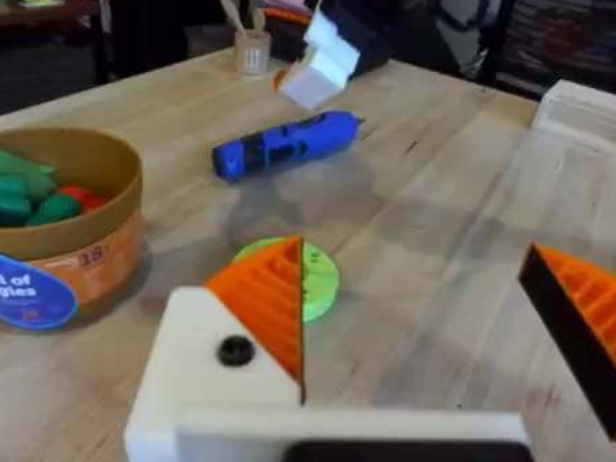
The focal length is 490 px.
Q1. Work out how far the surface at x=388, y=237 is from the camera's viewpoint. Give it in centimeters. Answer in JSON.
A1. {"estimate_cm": 50}

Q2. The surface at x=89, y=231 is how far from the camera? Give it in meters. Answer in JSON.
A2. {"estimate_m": 0.31}

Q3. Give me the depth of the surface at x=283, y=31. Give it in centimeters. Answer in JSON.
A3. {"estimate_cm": 88}

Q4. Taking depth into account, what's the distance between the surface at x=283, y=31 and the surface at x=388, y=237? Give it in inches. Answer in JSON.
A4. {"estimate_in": 21}

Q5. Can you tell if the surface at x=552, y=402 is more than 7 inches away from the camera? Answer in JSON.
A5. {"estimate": true}

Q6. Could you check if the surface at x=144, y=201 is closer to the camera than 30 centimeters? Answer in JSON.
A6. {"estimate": false}

